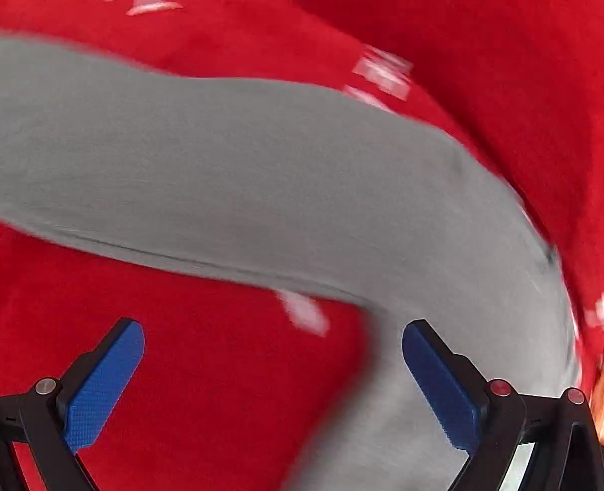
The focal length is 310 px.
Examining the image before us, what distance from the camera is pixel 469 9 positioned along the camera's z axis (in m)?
0.157

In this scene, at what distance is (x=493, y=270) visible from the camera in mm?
194

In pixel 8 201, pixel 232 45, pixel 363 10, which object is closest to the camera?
pixel 8 201

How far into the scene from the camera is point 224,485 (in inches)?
3.92

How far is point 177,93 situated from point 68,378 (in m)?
0.138

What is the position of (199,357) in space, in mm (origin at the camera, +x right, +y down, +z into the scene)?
(-38, 44, 110)

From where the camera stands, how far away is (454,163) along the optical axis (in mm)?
193

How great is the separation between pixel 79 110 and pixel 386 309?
184 millimetres

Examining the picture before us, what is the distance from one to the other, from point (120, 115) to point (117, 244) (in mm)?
66

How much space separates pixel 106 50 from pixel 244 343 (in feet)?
0.573

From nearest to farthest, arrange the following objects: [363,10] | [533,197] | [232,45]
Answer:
[232,45] → [363,10] → [533,197]

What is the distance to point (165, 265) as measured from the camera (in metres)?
0.114

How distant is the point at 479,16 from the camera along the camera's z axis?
157mm

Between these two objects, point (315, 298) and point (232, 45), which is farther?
point (232, 45)

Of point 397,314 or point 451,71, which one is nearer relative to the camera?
point 397,314

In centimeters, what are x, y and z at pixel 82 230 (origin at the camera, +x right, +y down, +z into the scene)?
(-9.2, -0.5, 10.7)

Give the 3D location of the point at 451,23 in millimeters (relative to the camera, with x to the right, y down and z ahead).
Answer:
(123, -169, 175)

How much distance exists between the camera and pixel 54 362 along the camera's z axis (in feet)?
0.299

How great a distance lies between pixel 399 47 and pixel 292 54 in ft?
0.372

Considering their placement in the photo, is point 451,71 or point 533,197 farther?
point 533,197

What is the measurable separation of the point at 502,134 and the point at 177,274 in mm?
287

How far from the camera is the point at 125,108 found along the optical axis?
0.124 metres

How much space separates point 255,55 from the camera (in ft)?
0.562
